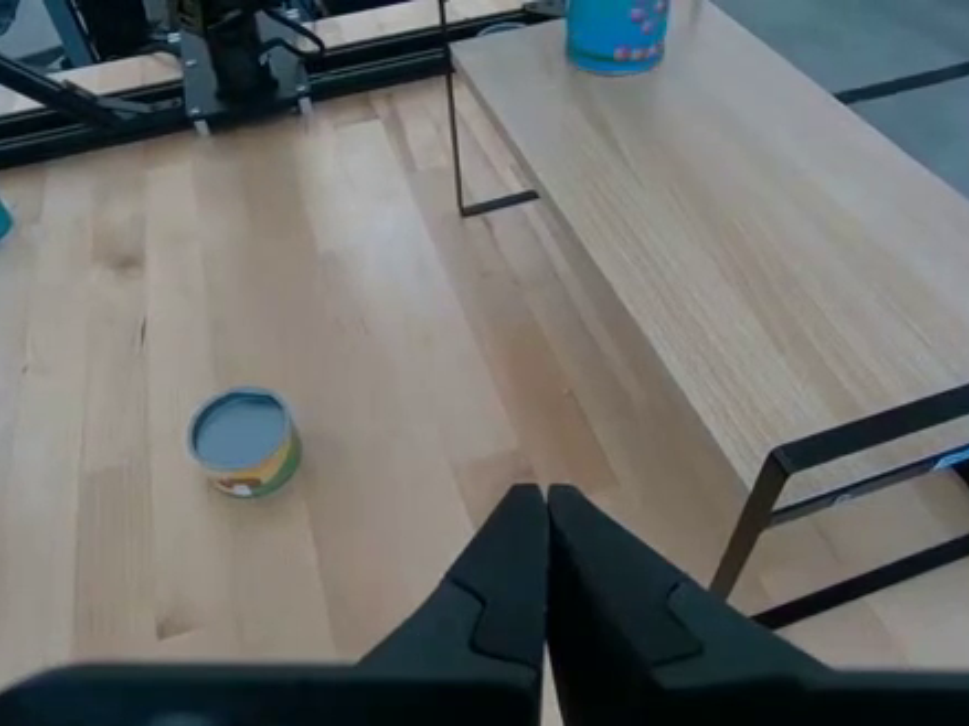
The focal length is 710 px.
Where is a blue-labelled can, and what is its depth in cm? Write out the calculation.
Pixel: (616, 34)
Edge pixels: (566, 37), (665, 37)
Span in the image = 665 - 566 = 99 px
True span ≈ 6.4 cm
Depth = focal length × true span / span in the image = 710 × 6.4 / 99 = 45.9 cm
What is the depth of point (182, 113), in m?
0.730
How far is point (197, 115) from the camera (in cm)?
71.6
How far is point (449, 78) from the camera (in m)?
0.733
